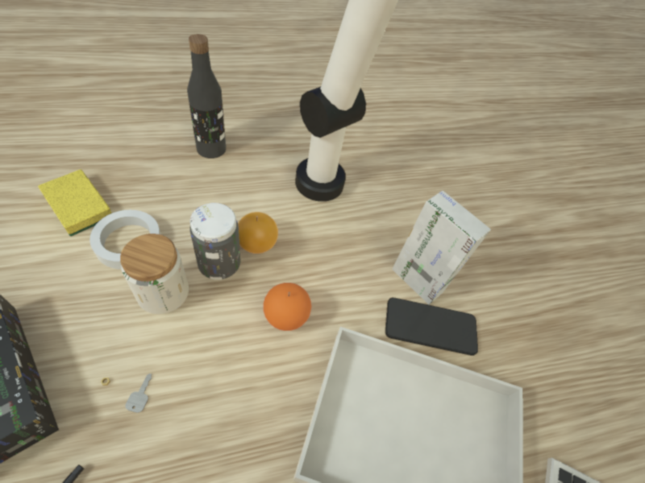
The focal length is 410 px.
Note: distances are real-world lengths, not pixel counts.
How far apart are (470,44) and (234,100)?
77.5 cm

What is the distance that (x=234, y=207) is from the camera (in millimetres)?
757

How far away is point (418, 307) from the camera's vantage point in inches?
26.51

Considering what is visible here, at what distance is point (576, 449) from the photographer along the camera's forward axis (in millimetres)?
580

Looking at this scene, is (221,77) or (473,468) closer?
(473,468)

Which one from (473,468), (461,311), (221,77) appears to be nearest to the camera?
(473,468)

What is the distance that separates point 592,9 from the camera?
5.024ft

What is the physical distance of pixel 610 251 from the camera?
81.4cm

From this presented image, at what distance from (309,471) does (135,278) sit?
0.336 meters

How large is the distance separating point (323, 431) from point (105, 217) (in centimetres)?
48.7

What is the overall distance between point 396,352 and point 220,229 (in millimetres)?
314

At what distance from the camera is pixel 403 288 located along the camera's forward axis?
700 mm

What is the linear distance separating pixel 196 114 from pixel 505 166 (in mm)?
678

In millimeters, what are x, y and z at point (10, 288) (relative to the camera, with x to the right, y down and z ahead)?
(-470, 71, 611)

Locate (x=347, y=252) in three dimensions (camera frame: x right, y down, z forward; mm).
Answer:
(46, 20, 730)

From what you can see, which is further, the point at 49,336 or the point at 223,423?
the point at 49,336

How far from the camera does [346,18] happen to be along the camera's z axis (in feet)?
1.711

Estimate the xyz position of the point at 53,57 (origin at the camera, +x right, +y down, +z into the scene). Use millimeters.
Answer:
(-627, -429, 947)

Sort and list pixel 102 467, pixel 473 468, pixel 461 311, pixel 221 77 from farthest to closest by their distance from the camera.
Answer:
pixel 221 77, pixel 461 311, pixel 473 468, pixel 102 467

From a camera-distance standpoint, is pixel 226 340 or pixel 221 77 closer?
pixel 226 340

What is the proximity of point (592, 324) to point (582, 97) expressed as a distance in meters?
0.753

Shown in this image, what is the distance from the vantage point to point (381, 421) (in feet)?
1.855

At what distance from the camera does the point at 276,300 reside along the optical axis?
1.921 feet
